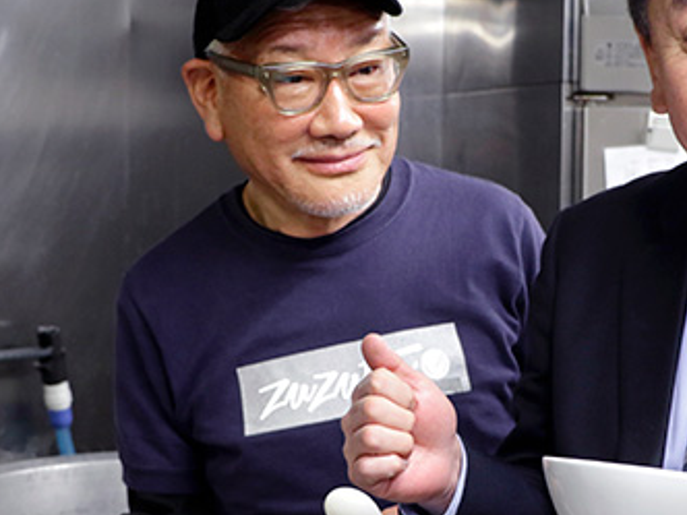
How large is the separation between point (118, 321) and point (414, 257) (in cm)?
35

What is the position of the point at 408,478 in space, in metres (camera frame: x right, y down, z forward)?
(0.05, 0.18, 1.17)

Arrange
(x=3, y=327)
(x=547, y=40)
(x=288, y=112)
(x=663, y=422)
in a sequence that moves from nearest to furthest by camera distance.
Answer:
(x=663, y=422), (x=288, y=112), (x=3, y=327), (x=547, y=40)

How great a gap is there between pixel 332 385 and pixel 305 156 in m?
0.24

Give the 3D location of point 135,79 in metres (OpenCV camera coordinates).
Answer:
(-0.39, -0.33, 2.69)

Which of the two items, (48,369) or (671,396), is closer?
(671,396)

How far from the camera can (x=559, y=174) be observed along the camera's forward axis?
298cm

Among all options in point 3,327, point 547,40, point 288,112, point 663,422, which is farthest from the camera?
point 547,40

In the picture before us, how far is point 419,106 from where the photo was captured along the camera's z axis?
3.45 meters

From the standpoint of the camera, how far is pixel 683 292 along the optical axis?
1198 mm

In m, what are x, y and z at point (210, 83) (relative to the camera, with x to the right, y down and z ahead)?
(-0.15, -0.19, 1.58)

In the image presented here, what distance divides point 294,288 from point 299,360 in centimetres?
8

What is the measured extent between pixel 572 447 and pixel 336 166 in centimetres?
41

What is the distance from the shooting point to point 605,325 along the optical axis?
4.05ft

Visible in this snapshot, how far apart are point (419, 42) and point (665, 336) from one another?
233 centimetres

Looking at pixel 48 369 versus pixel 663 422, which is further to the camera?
pixel 48 369

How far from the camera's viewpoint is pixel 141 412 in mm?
1560

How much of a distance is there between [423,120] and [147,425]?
2.01 metres

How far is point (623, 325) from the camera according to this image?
1.22 metres

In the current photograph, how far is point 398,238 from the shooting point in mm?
1543

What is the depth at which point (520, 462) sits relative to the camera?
130 centimetres

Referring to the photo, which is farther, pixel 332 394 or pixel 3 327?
pixel 3 327

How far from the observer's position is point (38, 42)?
8.18ft
